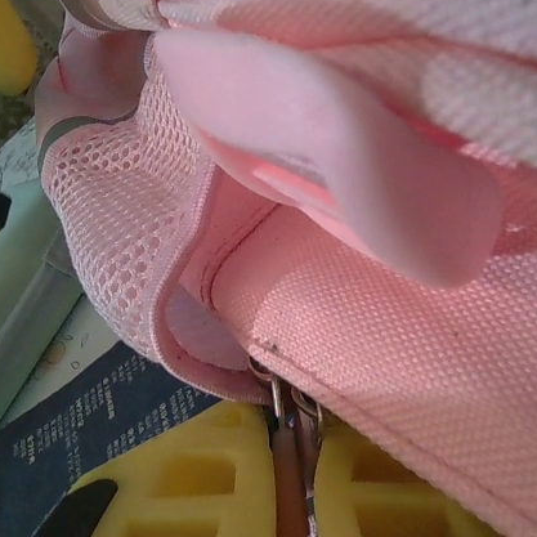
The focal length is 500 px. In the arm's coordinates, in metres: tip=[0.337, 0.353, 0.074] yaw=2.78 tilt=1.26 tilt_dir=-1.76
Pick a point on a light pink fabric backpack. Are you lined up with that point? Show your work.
Light pink fabric backpack: at (395, 141)
Going straight down, the gripper lands at: (293, 419)
Gap right in the image: about 0.038 m
Gap up in the image: about -0.003 m
Image right, in the arm's axes = (cos(yaw), sin(yaw)) = (cos(2.78), sin(2.78)) = (-0.935, 0.354)
Image up, in the arm's axes = (-sin(yaw), cos(yaw)) = (-0.354, -0.935)
Move = gap right * image right + gap up * image up = 0.038 * (-0.935, 0.354) + (-0.003) * (-0.354, -0.935) = (-0.034, 0.016) m
New position = tip + move = (0.337, 0.353) + (-0.034, 0.016) = (0.303, 0.369) m
Distance to move = sqrt((-0.034)^2 + 0.016^2) = 0.038 m
Lined up (within 0.02 m)? 0.038 >= 0.02, so no
